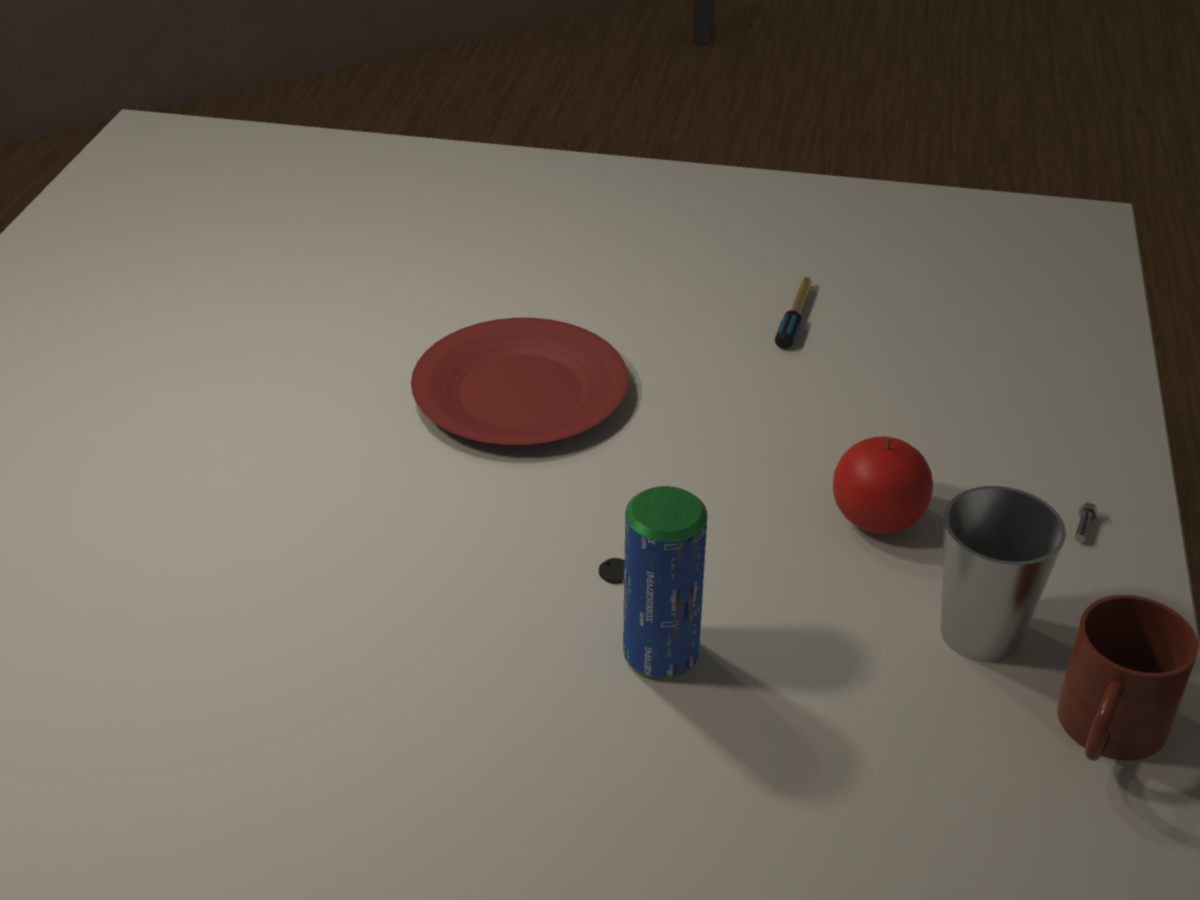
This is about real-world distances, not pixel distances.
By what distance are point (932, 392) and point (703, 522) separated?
16.07 inches

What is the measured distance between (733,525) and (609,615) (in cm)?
13.7

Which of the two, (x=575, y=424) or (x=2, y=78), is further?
(x=2, y=78)

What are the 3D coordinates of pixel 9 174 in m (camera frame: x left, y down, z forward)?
(1.243, -0.580, 3.242)

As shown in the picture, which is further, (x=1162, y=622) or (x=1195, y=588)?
(x=1195, y=588)

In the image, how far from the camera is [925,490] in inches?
44.89

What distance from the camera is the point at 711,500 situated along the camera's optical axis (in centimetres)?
120.4

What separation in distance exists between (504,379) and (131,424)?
12.31 inches

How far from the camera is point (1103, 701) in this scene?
0.951m

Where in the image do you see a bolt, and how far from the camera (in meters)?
(1085,520), 1.171 meters

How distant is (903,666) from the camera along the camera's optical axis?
3.496 feet

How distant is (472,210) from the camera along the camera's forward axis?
1.558 metres

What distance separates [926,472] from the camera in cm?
114.4

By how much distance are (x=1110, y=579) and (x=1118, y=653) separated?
10.9 cm

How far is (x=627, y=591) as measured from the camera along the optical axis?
102.3 cm

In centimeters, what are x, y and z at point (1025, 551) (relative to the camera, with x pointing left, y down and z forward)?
(-29.5, 7.0, 106.8)

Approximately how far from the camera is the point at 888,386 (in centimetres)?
132.3

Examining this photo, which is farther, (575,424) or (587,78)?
(587,78)

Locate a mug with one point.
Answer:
[1121,695]
